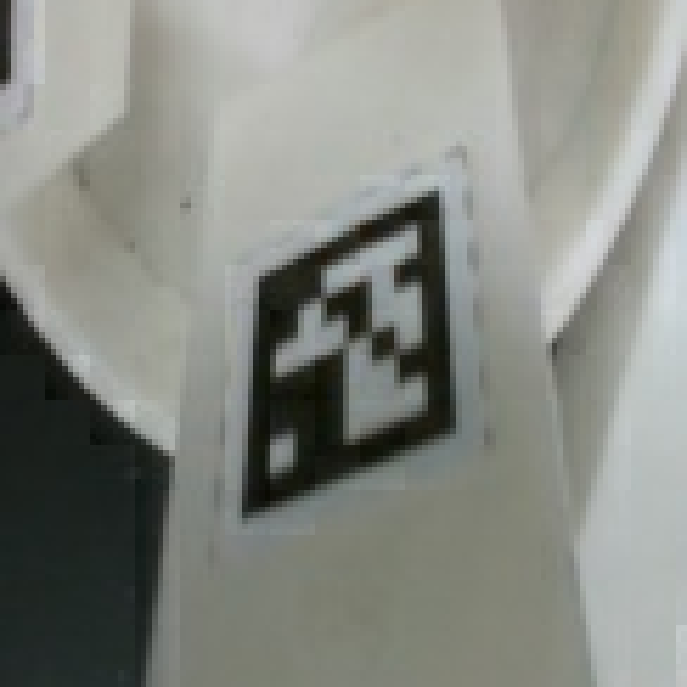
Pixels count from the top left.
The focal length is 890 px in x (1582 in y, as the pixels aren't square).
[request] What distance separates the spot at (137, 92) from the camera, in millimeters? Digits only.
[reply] 135
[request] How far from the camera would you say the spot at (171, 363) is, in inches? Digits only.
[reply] 5.2
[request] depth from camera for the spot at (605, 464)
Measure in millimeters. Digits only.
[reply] 120
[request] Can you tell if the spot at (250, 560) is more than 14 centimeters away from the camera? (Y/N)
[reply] N
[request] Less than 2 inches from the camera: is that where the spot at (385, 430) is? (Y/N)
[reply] N
